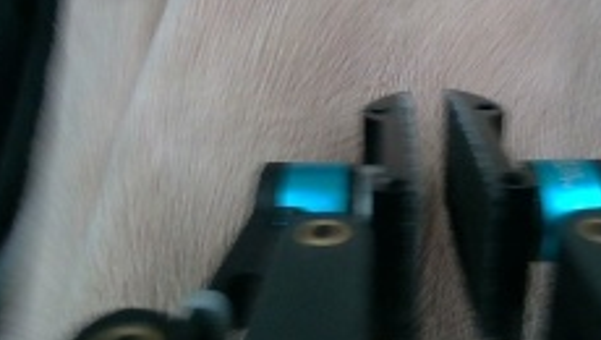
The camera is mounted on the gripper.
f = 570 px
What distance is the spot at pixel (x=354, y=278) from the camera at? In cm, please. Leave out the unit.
6.8
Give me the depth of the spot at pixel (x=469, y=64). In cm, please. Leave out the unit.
15.6
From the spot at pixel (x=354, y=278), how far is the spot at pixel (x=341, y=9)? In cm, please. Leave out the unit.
11.8
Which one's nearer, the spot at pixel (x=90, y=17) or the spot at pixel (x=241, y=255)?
spot at pixel (x=241, y=255)
